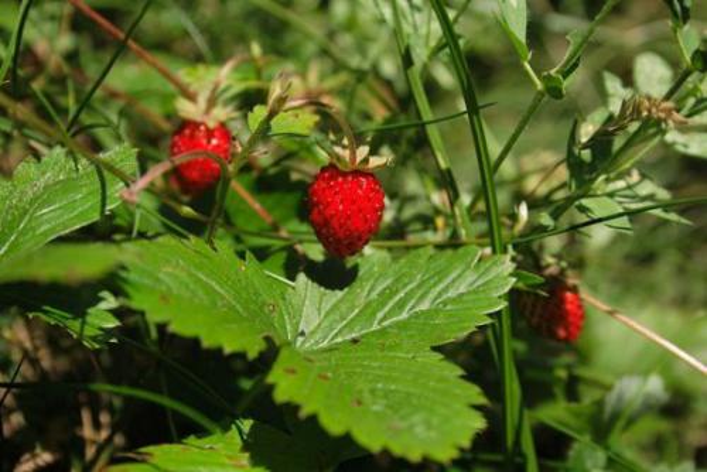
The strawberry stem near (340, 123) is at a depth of 233 mm.
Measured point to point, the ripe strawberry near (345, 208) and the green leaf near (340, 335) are 21 mm apart.
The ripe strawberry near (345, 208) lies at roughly 232 mm from the camera.
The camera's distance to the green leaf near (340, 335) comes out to 232 mm.
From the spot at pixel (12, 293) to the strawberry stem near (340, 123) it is 59 mm.
